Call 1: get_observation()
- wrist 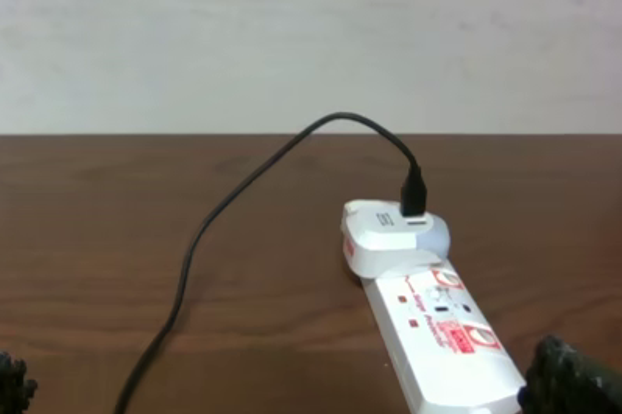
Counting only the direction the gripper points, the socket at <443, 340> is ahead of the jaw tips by 0.16m.
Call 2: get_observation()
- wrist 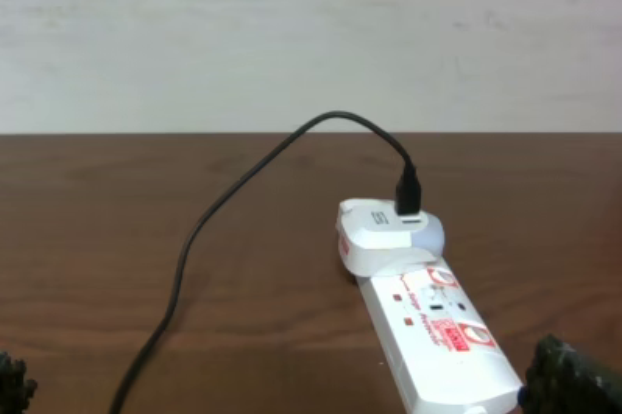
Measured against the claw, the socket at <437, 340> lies right.
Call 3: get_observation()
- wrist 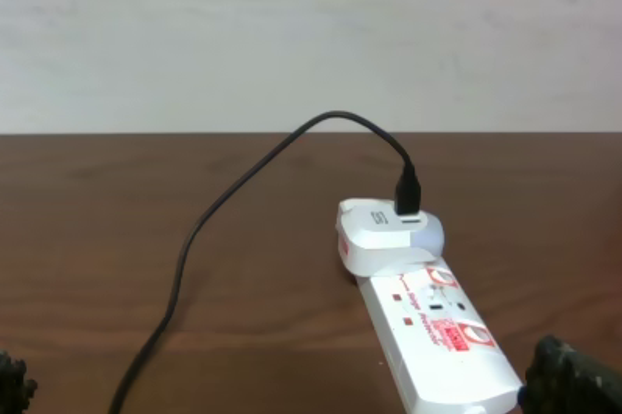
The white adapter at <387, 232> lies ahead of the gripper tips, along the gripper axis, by 0.23m.
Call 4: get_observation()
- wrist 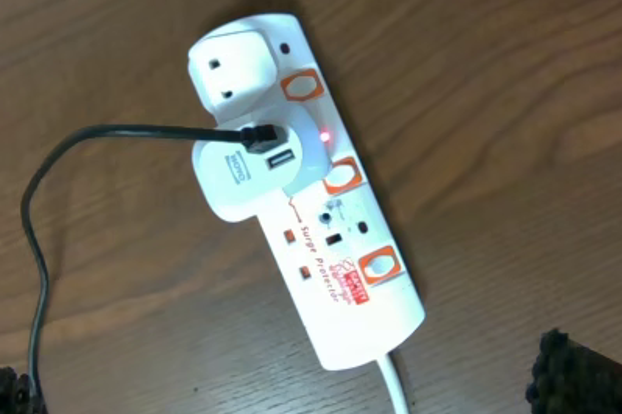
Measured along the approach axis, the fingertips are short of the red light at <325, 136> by 0.20m.
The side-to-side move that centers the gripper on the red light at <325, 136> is 0.03m right.
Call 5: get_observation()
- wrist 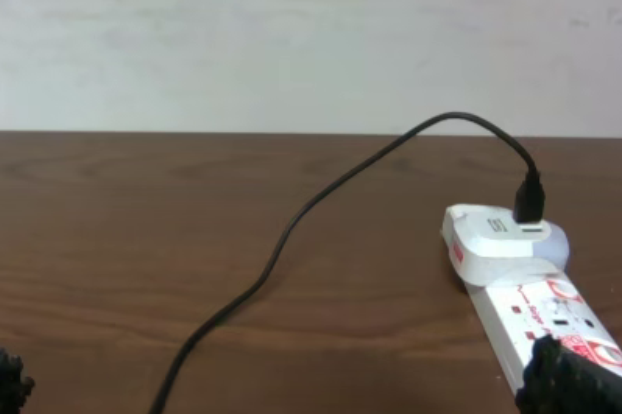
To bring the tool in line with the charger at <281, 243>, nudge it right.
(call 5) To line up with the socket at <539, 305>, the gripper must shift right.
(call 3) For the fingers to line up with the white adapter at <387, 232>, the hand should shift 0.08m right.
